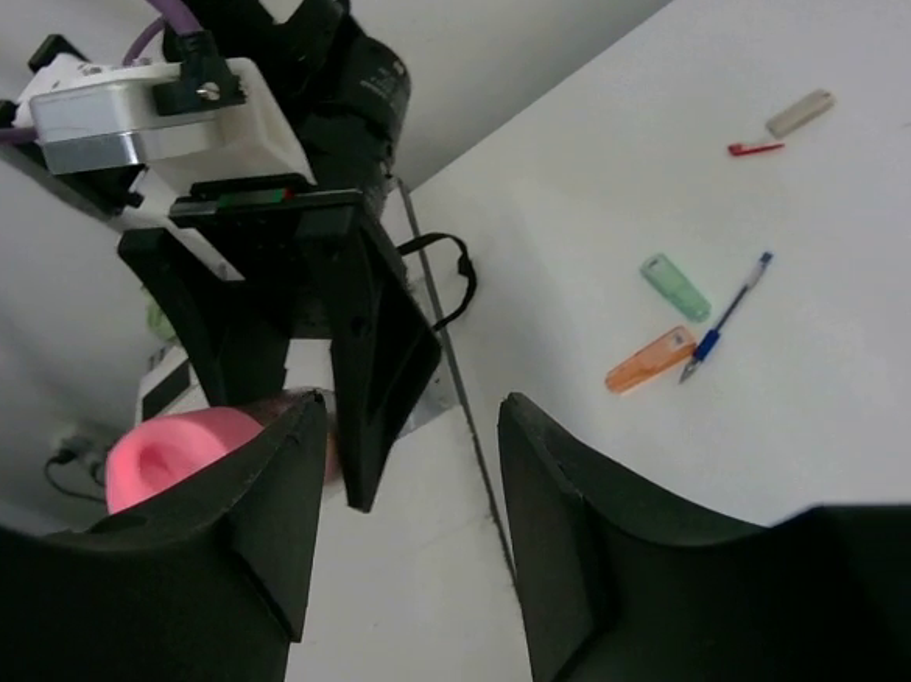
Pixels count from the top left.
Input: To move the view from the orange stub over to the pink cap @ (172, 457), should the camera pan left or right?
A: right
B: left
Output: B: left
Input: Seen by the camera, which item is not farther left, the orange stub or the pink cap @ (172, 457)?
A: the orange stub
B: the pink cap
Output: A: the orange stub
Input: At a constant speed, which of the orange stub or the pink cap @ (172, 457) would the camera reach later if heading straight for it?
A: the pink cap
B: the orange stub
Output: B: the orange stub
